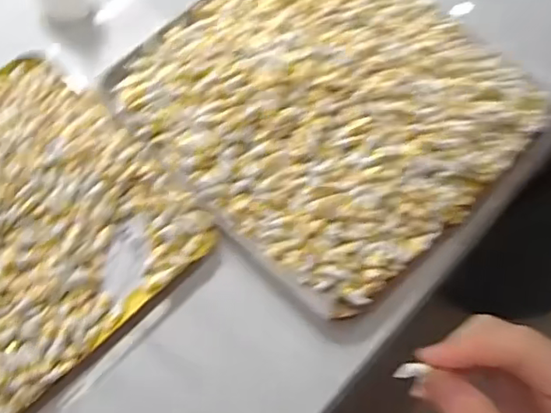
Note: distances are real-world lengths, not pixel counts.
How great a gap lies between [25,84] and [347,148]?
228mm

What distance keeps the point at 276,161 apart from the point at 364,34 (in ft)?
0.363

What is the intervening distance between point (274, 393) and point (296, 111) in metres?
0.186

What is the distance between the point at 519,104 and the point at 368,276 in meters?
0.173

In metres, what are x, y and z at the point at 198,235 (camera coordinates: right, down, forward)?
(-0.051, 0.019, 0.360)

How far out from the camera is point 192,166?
370mm

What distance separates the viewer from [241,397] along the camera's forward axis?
34.9cm

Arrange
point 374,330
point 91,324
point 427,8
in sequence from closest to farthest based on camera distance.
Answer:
point 91,324 → point 374,330 → point 427,8

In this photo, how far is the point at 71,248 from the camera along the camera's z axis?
13.37 inches

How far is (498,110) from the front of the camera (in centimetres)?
42.0

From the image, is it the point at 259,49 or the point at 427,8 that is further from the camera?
the point at 427,8

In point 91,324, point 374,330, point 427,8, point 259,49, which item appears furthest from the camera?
point 427,8

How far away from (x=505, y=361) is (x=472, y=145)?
0.180 metres

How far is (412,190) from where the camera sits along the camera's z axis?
0.383m

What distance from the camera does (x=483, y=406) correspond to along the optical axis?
27.4 cm

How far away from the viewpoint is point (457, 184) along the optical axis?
40.2cm

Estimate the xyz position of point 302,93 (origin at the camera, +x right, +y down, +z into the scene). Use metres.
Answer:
(0.015, -0.075, 0.396)

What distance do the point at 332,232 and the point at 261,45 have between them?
0.140 meters

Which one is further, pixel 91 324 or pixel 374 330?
pixel 374 330

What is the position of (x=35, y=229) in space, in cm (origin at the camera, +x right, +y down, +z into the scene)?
(-15.3, 1.5, 33.6)

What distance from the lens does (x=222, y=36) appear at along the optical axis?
40.5 cm

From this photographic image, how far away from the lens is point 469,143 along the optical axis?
1.346 feet
